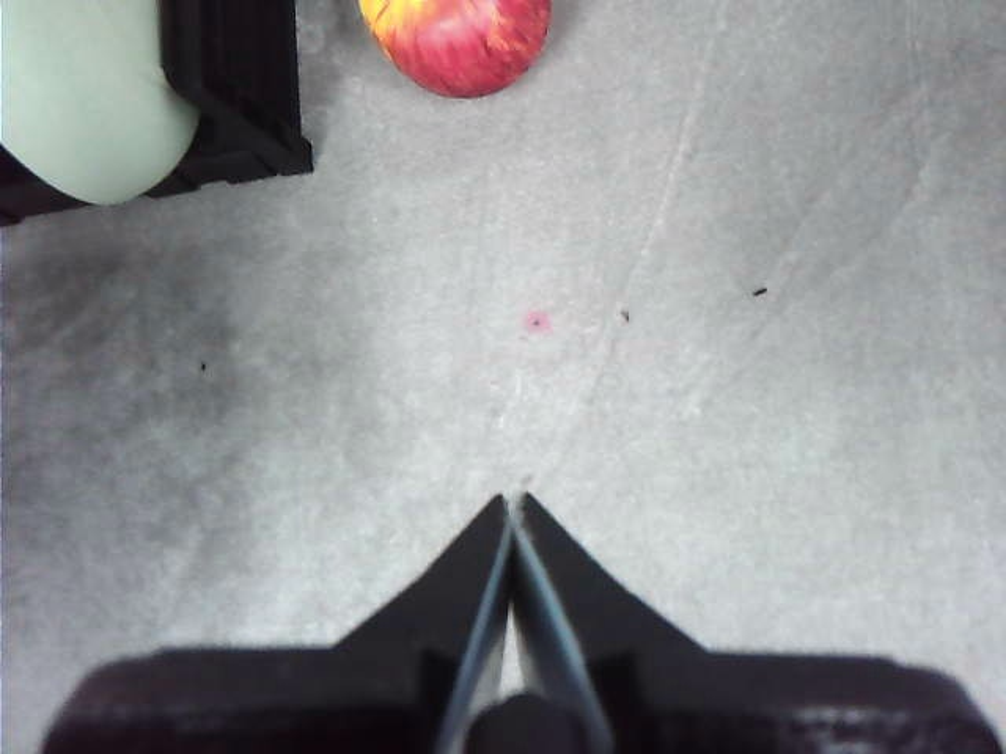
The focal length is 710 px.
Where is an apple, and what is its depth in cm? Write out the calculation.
Pixel: (458, 36)
Edge pixels: (381, 49), (541, 49)
Span in pixels = 541 - 381 = 160 px
Actual span ~ 6.2 cm
Depth = focal length * actual span / span in pixels = 710 * 6.2 / 160 = 27.5 cm
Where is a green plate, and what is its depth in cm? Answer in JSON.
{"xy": [88, 110], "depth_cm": 21.9}
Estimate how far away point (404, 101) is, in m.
0.323
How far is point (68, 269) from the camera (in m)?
0.355
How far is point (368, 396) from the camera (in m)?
0.313
